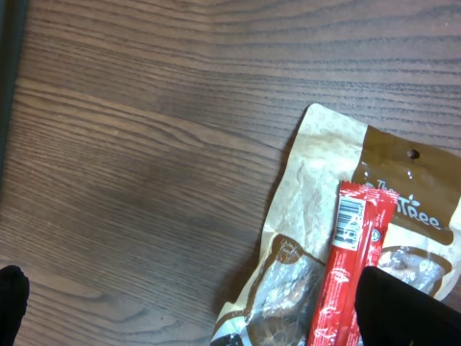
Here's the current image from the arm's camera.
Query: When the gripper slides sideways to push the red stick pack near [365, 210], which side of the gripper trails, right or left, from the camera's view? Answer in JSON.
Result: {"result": "left"}
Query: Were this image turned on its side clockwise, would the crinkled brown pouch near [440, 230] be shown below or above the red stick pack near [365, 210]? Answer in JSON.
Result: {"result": "below"}
